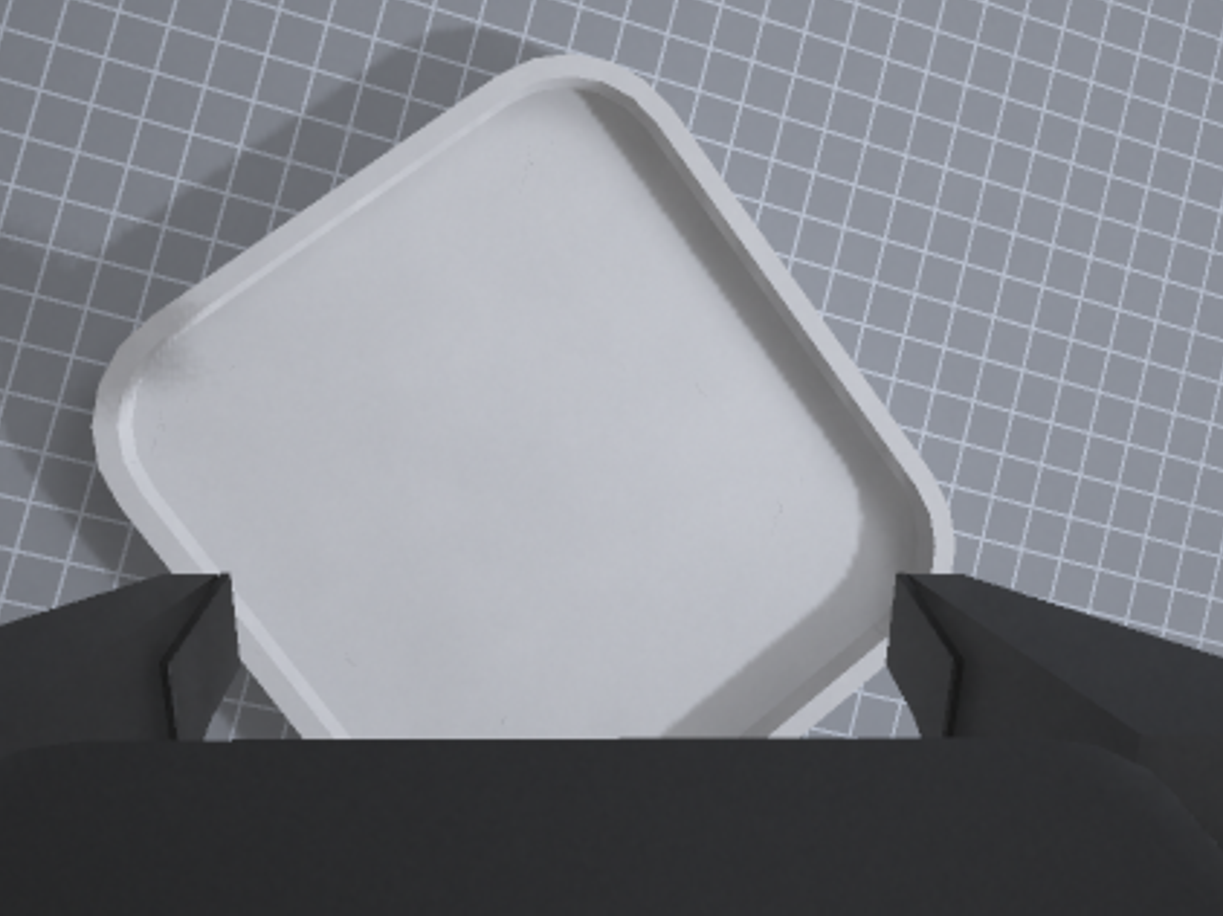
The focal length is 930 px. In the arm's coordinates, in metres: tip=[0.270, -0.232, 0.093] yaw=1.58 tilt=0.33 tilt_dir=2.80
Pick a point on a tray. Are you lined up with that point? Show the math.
Tray: at (526, 442)
Spot straight below the gripper: (532, 540)
Error right in the picture ≈ -0.002 m
Error up in the picture ≈ 0.018 m
Picture right, in the arm's axes = (cos(yaw), sin(yaw)) = (cos(1.58), sin(1.58)) = (-0.009, 1.000)
Picture up, in the arm's axes = (-sin(yaw), cos(yaw)) = (-1.000, -0.009)
Move = error right * picture right + error up * picture up = -0.002 * (-0.009, 1.000) + 0.018 * (-1.000, -0.009) = (-0.018, -0.002) m
New position = tip + move = (0.270, -0.232) + (-0.018, -0.002) = (0.252, -0.234) m
Distance to move = sqrt((-0.018)^2 + (-0.002)^2) = 0.018 m
Lined up (within 0.02 m)? 0.018 < 0.02, so yes
